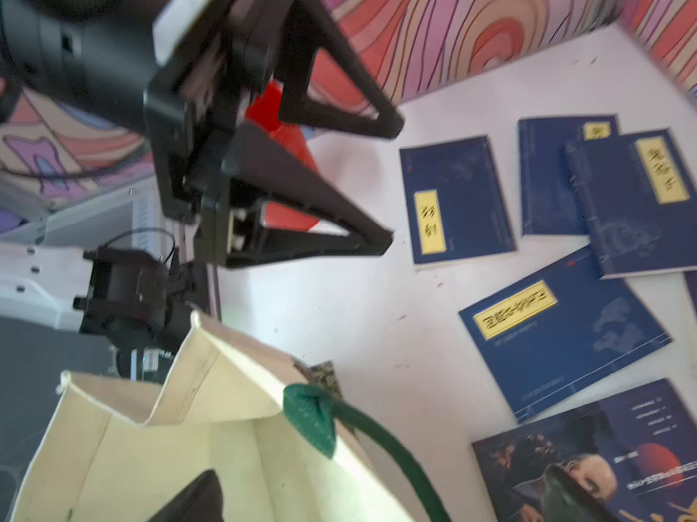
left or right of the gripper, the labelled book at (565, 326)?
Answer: Right
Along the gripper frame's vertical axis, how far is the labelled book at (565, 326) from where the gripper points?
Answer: Down: 116 millimetres
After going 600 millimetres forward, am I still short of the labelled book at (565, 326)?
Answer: No
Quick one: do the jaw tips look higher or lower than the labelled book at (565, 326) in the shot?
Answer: Lower
